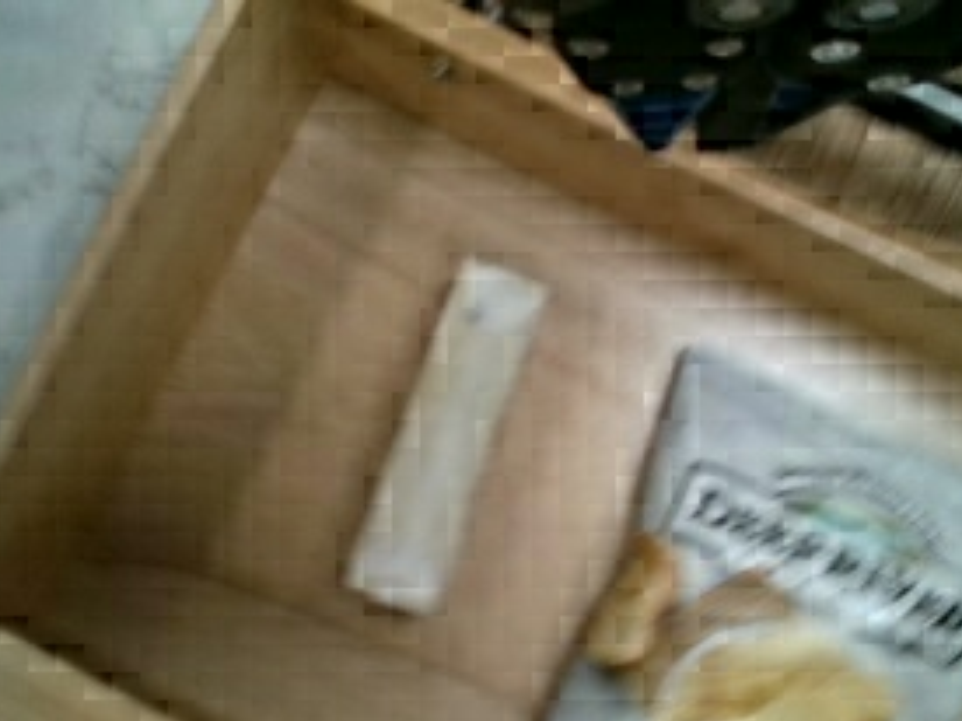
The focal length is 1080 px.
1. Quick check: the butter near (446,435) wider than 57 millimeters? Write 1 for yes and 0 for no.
0
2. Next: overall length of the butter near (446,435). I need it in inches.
I'd say 4.6 inches.
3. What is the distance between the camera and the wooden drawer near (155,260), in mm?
That's 342 millimeters.
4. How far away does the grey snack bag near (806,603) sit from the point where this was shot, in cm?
It's about 33.4 centimeters away.
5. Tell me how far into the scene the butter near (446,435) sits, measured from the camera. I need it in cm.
About 35.5 centimeters from the camera.
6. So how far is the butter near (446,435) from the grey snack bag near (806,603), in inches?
It's about 4.9 inches.
